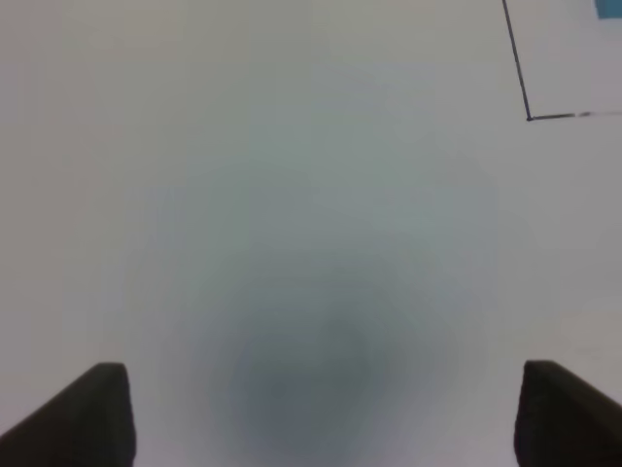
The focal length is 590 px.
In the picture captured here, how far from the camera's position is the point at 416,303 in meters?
0.417

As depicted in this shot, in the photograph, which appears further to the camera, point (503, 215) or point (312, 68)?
point (312, 68)

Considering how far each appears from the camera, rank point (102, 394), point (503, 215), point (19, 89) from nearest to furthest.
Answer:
point (102, 394) < point (503, 215) < point (19, 89)

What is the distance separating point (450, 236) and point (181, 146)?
0.705ft

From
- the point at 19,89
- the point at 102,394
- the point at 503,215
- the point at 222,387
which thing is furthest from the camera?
the point at 19,89

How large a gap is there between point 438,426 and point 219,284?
0.179 m

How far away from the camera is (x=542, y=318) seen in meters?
0.413

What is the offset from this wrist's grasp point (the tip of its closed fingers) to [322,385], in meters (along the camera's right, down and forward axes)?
(0.001, 0.071, 0.278)

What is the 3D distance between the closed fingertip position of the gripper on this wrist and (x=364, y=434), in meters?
0.288

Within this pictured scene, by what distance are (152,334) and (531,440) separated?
33.6 centimetres

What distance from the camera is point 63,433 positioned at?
0.092m

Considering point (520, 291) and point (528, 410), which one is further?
point (520, 291)

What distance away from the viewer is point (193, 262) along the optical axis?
1.406 feet

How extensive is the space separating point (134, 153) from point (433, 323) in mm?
257

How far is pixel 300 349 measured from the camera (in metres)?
0.409

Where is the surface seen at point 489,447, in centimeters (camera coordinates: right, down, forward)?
(11.3, 13.7, 38.9)

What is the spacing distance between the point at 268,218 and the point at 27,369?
19.5 cm

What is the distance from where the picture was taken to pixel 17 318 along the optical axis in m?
0.418

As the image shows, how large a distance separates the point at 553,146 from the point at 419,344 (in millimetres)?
183

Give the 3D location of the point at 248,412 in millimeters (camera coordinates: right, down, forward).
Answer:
(-46, 117, 398)

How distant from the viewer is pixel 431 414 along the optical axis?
0.395m

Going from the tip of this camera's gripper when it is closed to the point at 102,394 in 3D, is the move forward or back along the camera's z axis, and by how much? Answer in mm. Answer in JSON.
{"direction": "back", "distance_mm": 19}

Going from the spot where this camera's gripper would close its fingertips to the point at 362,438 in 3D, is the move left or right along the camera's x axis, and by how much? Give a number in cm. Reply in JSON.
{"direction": "right", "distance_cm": 2.7}

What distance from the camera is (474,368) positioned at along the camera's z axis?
404 mm

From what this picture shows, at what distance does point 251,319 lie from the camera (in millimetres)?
416

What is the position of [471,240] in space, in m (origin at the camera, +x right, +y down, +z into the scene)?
(0.113, 0.003, 0.429)

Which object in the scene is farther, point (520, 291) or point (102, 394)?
point (520, 291)
